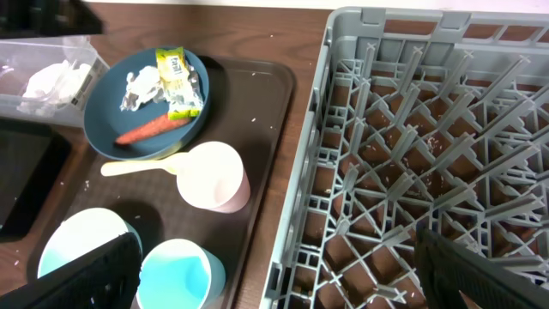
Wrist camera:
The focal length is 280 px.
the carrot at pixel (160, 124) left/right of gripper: Left.
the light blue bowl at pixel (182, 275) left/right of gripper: Left.
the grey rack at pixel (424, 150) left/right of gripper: Right.
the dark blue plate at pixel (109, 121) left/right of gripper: Left.
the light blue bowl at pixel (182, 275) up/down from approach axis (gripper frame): 20.4 centimetres down.
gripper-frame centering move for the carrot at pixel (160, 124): 16.7 centimetres left; 6.2 centimetres down.
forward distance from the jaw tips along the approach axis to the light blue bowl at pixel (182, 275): 17.1 centimetres.
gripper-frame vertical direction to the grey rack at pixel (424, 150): Down.
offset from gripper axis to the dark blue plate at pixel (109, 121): 26.4 centimetres left; 6.7 centimetres down.
